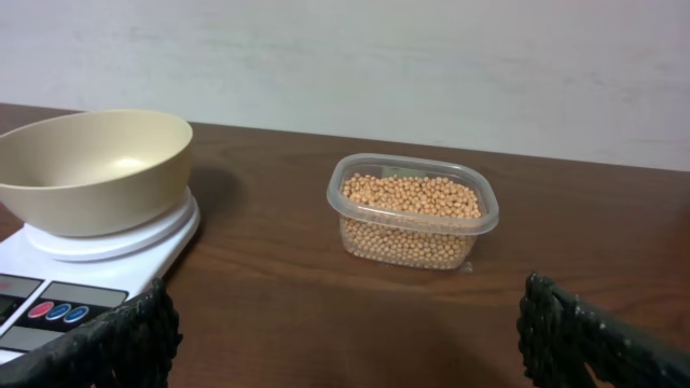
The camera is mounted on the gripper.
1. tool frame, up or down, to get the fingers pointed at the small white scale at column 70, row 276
It's down.
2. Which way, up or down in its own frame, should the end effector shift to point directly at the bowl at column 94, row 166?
Go down.
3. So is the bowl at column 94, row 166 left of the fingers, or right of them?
Hmm, left.
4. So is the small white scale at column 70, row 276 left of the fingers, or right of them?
Hmm, left.
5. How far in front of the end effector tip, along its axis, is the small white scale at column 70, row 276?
Roughly 16.2 cm ahead of the tips.
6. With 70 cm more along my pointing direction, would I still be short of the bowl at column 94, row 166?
No
